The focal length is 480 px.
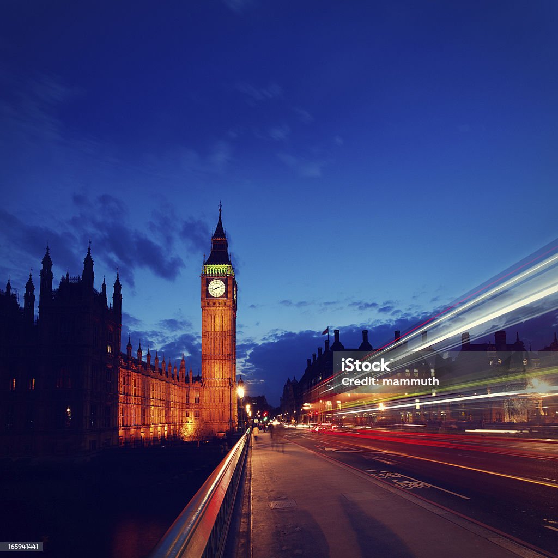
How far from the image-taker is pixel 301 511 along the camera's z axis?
12.5 m

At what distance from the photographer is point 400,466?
22.1m

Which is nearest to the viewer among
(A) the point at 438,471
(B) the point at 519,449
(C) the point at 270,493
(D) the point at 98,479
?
(C) the point at 270,493

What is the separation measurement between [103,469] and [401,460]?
41.3 m

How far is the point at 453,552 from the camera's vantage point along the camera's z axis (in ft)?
27.4

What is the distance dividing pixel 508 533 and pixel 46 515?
120 ft

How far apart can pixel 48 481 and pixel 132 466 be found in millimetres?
11809

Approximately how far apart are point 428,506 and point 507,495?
10.4ft

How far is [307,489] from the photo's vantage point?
16328 millimetres

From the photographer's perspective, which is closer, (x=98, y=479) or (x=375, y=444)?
(x=375, y=444)

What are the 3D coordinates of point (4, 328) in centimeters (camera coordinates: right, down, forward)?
(-3388, 608, 5925)

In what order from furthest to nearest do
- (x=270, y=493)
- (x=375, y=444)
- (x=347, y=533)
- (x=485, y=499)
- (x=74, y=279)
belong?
(x=74, y=279) > (x=375, y=444) > (x=270, y=493) > (x=485, y=499) > (x=347, y=533)

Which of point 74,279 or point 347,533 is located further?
point 74,279

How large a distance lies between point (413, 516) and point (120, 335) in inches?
2539

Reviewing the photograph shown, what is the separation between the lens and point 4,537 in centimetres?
3078

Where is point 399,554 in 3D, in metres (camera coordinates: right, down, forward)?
(2.09, 4.79, 8.35)

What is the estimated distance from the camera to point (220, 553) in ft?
26.0

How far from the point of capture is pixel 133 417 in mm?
72500

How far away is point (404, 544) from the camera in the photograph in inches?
352

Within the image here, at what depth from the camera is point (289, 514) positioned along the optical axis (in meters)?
12.3

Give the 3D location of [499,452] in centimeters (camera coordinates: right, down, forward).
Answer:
(1332, 1043, 2898)

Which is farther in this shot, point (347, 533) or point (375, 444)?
point (375, 444)

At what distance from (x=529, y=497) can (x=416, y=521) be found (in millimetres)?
4771
